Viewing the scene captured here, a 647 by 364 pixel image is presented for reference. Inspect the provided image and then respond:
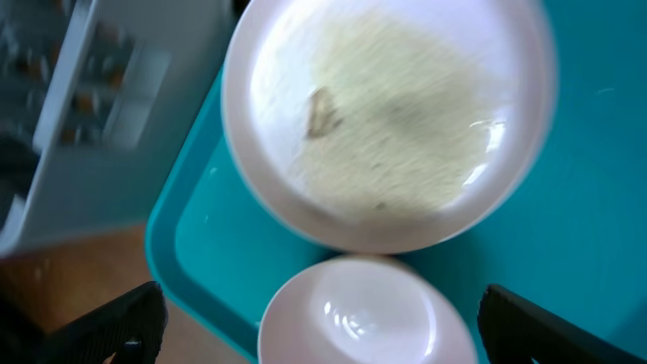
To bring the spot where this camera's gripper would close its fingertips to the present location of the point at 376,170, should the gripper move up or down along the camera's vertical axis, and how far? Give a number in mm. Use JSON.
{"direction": "up", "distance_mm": 41}

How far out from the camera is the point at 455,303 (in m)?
0.213

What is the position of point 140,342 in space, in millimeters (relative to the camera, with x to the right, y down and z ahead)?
(-46, 41, 83)

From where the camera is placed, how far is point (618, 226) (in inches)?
7.32

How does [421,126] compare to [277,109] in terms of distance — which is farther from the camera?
[277,109]

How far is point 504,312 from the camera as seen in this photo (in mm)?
82

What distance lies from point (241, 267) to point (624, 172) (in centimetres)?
25.0

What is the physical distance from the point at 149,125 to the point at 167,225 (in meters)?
0.087

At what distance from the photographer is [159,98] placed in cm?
19.6

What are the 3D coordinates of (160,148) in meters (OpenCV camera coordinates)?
(-0.108, -0.022, 0.219)

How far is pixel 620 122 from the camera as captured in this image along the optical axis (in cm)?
18.0

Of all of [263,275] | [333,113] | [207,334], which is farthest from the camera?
[207,334]

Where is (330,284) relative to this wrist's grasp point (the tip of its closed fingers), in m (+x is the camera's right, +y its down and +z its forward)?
(0.007, 0.035, 0.125)

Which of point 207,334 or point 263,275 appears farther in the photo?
point 207,334

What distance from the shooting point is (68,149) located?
0.529ft

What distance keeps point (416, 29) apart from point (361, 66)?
38 mm

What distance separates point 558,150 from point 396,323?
0.145 metres

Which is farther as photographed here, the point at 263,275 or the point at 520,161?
the point at 263,275

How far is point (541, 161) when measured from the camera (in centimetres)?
19.1

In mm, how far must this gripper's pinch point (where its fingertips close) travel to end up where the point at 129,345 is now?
49

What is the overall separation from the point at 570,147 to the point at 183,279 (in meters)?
0.281

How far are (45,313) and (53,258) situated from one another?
0.057 metres

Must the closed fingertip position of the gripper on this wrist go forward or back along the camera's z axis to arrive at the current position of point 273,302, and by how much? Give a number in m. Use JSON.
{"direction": "forward", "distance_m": 0.097}

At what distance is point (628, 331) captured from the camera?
0.618 feet

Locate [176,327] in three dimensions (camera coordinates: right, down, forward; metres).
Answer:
(-0.121, 0.123, 0.273)

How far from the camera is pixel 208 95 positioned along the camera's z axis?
0.748 ft

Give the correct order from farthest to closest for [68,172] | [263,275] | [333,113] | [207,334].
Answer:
[207,334]
[263,275]
[333,113]
[68,172]
